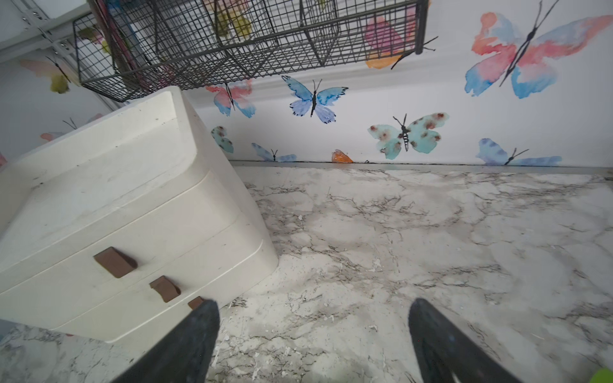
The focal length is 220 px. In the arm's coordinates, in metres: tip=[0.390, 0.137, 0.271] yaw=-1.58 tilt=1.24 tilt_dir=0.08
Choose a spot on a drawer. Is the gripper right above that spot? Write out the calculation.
Drawer: pixel (75, 285)
Spot straight below the gripper: (355, 379)
Error right in the picture ~ -0.282 m
Error up in the picture ~ 0.061 m
Picture right, in the arm's axes = (cos(yaw), sin(yaw)) = (cos(-1.58), sin(-1.58)) = (-0.009, -1.000)
Picture up, in the arm's axes = (-sin(yaw), cos(yaw)) = (1.000, -0.009)
Move = error right * picture right + error up * picture up = -0.282 * (-0.009, -1.000) + 0.061 * (1.000, -0.009) = (0.064, 0.281) m
New position = tip + move = (0.390, 0.137) + (0.064, 0.281) = (0.454, 0.418) m
Distance to move = sqrt(0.064**2 + 0.281**2) = 0.288 m
Lined up (within 0.02 m)? 0.288 >= 0.02, so no
